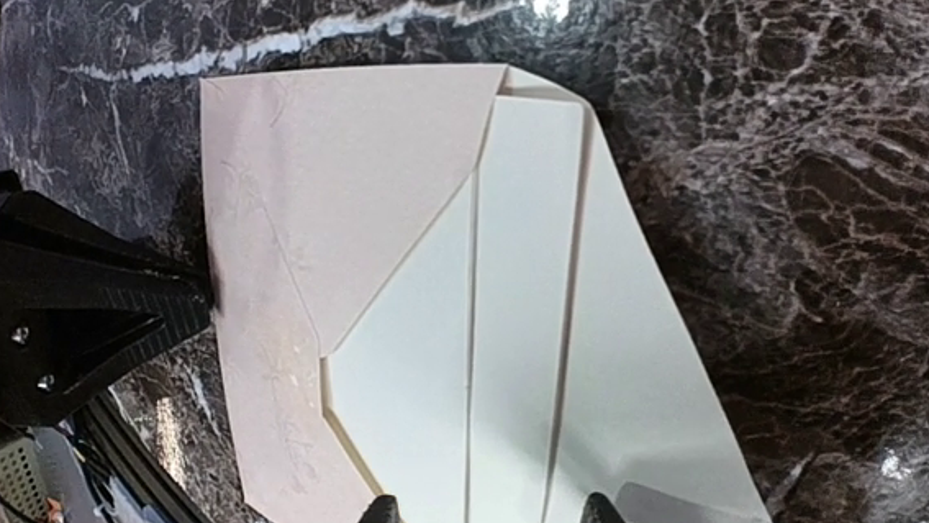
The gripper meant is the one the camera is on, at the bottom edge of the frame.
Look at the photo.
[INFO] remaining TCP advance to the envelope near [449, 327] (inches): 1.5
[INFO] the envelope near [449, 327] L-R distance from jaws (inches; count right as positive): -0.3
